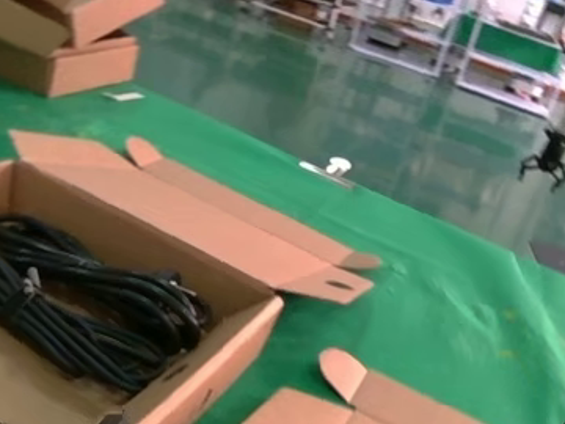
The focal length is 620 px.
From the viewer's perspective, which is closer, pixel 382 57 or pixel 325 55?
pixel 325 55

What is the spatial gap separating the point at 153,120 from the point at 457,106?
12.503 feet

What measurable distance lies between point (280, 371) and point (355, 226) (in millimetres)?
273

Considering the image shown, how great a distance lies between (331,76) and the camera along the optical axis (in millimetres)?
4139

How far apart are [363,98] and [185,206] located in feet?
11.279

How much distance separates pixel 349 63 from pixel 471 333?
4.215 metres

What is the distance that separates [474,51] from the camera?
432.2 cm

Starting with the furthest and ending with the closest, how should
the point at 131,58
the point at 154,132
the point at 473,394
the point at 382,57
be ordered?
1. the point at 382,57
2. the point at 131,58
3. the point at 154,132
4. the point at 473,394

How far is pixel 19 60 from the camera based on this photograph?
0.738 metres

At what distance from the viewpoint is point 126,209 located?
1.544 feet

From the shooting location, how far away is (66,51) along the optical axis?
0.734 m

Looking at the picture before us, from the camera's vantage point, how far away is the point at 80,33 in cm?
73.5

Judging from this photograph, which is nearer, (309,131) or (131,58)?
(131,58)

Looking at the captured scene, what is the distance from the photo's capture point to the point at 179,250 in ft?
1.468

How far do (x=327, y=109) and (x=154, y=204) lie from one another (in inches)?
120.23

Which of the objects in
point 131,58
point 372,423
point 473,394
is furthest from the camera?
point 131,58

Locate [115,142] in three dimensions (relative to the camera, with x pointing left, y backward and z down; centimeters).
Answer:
(18.4, -69.2, -7.8)

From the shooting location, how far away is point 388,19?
4.842 m

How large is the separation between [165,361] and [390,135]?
3090 mm

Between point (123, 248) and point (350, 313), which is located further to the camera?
point (350, 313)

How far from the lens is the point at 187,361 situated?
0.370 m

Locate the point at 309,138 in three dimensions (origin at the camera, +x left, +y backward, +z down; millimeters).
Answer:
(-138, -3034, -363)

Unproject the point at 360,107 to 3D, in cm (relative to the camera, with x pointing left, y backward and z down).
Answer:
(-47.3, -369.3, -63.5)
